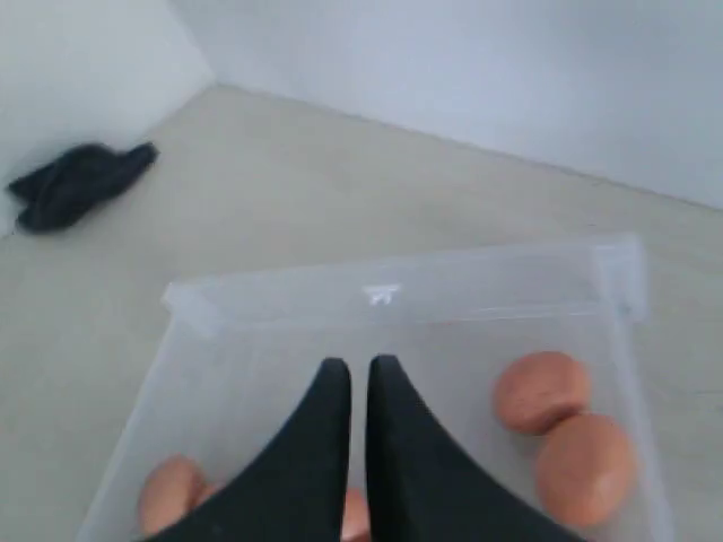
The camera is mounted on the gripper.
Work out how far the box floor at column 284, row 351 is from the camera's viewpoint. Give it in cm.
44.3

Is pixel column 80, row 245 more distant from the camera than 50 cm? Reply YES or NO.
YES

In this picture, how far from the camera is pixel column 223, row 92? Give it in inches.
33.6

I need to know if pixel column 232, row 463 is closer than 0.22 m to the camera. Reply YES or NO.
NO

